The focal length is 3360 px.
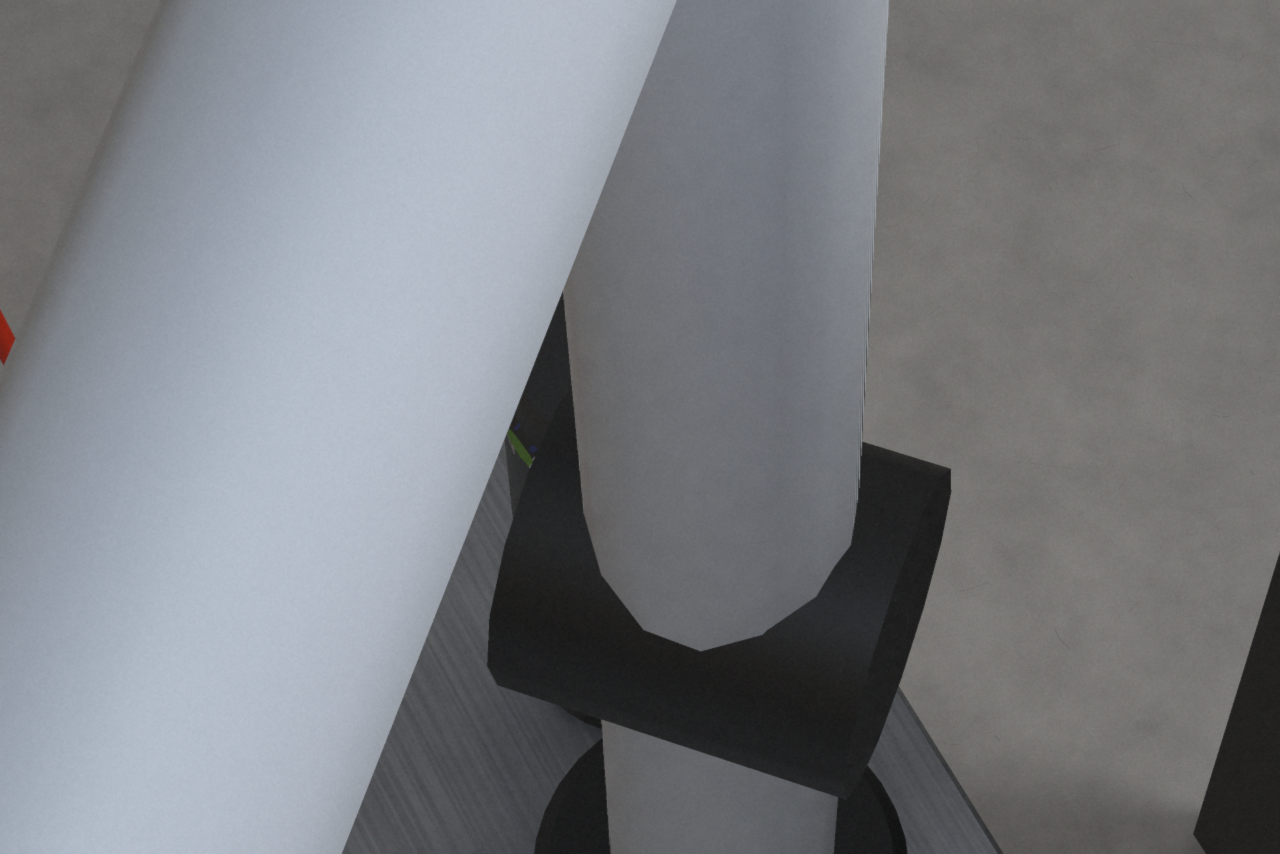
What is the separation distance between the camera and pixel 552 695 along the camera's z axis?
71.1 centimetres

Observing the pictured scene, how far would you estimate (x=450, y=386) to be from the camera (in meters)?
0.366

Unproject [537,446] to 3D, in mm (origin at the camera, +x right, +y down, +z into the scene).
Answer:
(-24, 5, 792)

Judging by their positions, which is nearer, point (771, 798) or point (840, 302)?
point (840, 302)

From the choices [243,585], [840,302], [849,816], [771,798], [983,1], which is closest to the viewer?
[243,585]

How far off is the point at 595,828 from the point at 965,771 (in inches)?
36.76

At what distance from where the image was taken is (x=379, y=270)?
1.183 feet

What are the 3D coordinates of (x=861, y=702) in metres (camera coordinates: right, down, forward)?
(0.045, 0.056, 0.679)

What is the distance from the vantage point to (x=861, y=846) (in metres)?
0.851

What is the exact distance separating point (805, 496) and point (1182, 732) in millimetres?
1179

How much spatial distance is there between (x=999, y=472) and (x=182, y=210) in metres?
1.518

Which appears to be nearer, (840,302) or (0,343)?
(840,302)

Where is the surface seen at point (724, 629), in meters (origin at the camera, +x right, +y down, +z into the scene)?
(0.017, 0.041, 0.675)

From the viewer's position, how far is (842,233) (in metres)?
0.562

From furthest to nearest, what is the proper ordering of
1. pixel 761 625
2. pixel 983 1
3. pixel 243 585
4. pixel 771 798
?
pixel 983 1, pixel 771 798, pixel 761 625, pixel 243 585

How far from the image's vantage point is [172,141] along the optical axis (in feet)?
1.202

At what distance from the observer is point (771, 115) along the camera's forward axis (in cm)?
51.6

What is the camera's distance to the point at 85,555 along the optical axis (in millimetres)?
352

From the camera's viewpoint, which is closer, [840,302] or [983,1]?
[840,302]

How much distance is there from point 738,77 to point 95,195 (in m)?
0.155

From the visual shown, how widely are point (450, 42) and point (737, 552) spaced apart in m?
0.290

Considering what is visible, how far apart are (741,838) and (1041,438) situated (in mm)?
1123

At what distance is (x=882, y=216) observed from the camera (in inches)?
76.62
